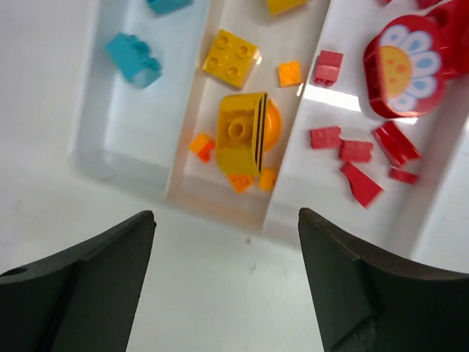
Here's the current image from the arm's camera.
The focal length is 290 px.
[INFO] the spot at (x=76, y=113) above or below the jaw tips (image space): above
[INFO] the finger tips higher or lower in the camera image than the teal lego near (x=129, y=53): lower
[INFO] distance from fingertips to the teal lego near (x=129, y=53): 5.7 inches
